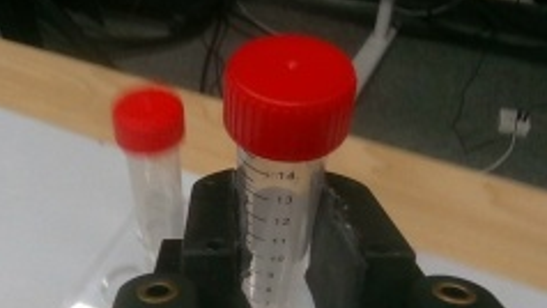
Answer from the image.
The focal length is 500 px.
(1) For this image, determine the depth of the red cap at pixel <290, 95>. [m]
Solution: about 0.062 metres
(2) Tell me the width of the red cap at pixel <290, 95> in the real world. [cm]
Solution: about 1.7 centimetres
